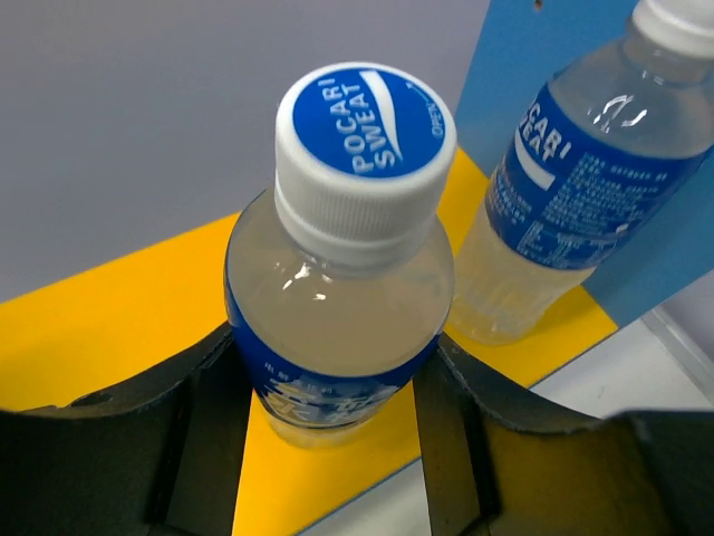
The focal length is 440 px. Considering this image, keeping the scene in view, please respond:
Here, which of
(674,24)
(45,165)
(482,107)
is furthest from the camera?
(45,165)

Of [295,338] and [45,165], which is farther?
[45,165]

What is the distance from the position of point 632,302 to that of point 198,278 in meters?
0.272

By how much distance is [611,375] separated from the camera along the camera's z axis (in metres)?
0.552

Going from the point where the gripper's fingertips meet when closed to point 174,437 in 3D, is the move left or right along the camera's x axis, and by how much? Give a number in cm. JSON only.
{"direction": "left", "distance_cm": 2.6}

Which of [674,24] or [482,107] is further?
[482,107]

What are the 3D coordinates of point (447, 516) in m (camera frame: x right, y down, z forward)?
(0.019, 0.051, 0.089)

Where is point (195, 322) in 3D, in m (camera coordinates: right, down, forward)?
(-0.098, 0.031, 0.266)

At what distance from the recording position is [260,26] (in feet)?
1.152

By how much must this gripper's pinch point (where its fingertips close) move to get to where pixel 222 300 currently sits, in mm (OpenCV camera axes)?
(-77, 1, 124)

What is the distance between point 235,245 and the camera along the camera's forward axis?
100 mm

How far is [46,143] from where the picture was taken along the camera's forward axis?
0.344 meters

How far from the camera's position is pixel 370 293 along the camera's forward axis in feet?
0.287

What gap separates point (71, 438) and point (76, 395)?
0.235 meters

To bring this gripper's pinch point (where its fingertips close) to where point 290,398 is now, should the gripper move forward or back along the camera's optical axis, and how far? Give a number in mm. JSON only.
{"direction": "back", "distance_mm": 37}

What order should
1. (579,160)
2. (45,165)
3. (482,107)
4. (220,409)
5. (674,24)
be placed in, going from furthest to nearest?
(45,165), (482,107), (579,160), (674,24), (220,409)

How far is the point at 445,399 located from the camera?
0.093 m

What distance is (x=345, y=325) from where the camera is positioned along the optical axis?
0.292 ft

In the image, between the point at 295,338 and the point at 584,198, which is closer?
the point at 295,338

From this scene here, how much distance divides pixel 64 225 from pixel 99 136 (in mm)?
109

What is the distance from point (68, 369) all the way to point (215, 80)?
0.255m

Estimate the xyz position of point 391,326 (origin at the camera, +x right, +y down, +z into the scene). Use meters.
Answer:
(0.008, 0.012, 0.092)

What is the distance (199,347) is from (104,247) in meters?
0.425

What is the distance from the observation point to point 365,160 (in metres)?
0.064

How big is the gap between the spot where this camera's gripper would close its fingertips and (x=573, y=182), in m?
0.098

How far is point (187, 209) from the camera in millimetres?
480

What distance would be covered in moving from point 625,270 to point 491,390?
0.736 feet
